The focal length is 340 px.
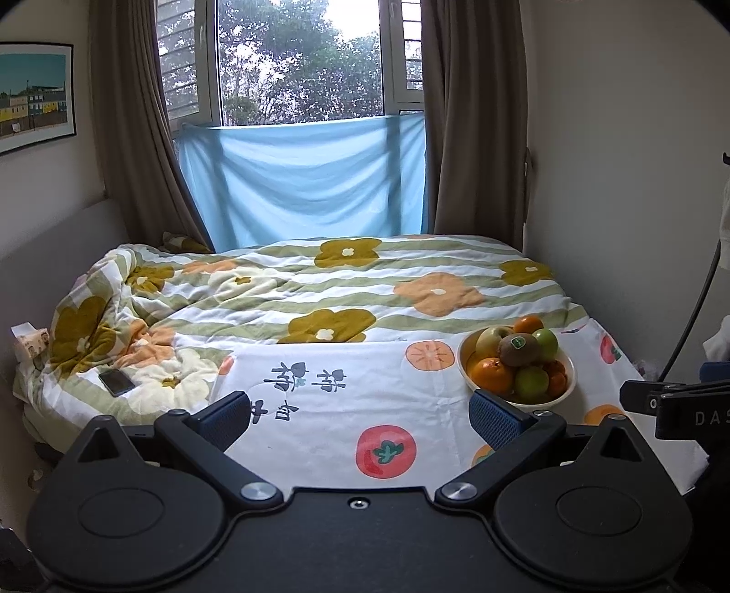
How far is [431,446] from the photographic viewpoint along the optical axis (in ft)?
1.321

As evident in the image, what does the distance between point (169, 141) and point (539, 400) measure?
182.2 centimetres

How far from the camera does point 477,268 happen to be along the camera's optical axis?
4.040ft

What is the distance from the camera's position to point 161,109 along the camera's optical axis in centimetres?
123.7

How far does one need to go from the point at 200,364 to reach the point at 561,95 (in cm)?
165.4

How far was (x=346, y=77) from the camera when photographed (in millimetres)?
1392

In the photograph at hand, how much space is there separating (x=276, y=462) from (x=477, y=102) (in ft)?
5.241

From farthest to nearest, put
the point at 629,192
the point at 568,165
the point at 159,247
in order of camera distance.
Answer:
the point at 159,247, the point at 568,165, the point at 629,192

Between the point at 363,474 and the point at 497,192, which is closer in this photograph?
the point at 363,474

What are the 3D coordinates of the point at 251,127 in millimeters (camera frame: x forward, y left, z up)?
(1470, 546, 955)

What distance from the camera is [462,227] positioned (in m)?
1.636

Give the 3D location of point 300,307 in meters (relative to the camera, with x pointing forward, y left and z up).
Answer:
(1.082, 0.188, 0.029)

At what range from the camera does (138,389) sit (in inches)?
29.24

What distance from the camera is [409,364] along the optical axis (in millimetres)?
541

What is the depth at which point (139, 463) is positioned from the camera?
6.2cm

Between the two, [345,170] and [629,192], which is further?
[345,170]

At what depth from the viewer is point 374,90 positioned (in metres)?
1.440

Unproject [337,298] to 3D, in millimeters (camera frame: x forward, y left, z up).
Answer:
(1097, 70, 57)

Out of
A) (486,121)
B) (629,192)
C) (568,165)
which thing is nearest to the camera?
(629,192)

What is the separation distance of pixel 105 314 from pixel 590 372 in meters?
1.290

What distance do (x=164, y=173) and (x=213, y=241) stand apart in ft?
1.626

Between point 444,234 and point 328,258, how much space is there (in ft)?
2.136
